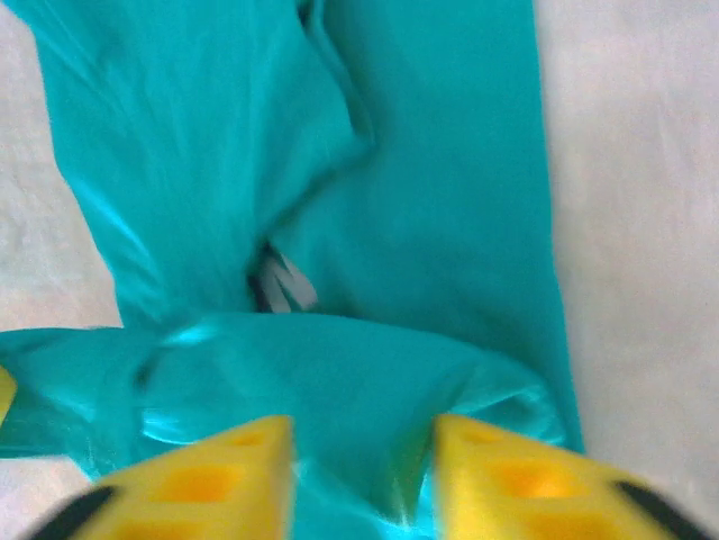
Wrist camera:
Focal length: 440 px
### is the camera less than 0.06m away from the point at <438, 503>
No

### How much deeper does the point at <331, 282> sit in the image than the point at <428, 419>? Round it. Answer in a sentence.
The point at <331, 282> is farther by 0.06m.

### For this image, determine the depth of the point at <509, 129>. Round it. Tell me briefly.
Roughly 0.13m.

### Estimate the camera's range to the point at <147, 237>. Round it. Tell me briefly.
0.20m or so.

### From where this photo was taken, how far away is the point at <176, 255>? Round it. Answer in a sentence.
The point at <176, 255> sits about 0.20m away.

### Tell me the distance between the camera and the point at <24, 341>. Round it. Tell me briefly.
0.19m, roughly.

### What is the true 3D distance from the point at <428, 419> to the point at <24, 341>? Round it. Tell me briefly.
About 0.18m, straight-line.

